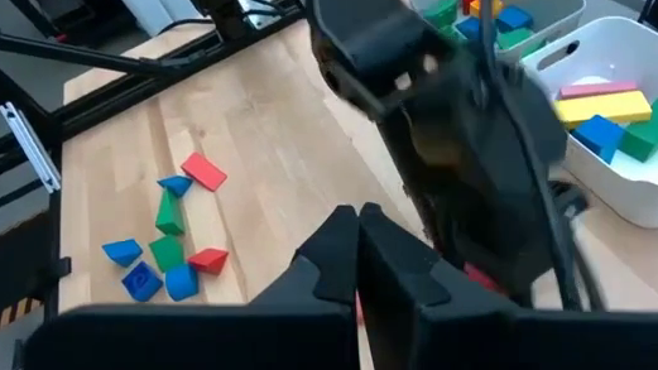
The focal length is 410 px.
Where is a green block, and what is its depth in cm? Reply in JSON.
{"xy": [647, 134], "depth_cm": 39.9}
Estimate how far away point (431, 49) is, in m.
0.27
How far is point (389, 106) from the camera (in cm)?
26.0
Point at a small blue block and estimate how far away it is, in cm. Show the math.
Pixel: (142, 282)
Opposite edges: (130, 271), (153, 294)
Span in pixels = sqrt((153 - 130)**2 + (294 - 271)**2) = 33 px
Real span ~ 3.9 cm
Depth = focal length * real span / span in pixels = 410 * 3.9 / 33 = 48.5 cm
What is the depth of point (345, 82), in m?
0.28
